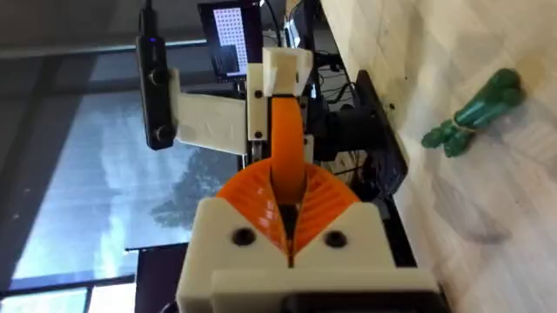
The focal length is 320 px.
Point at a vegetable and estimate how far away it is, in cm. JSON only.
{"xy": [474, 109], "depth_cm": 24.0}
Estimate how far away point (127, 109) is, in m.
2.73
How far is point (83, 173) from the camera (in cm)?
242.9
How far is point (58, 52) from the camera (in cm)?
297.9
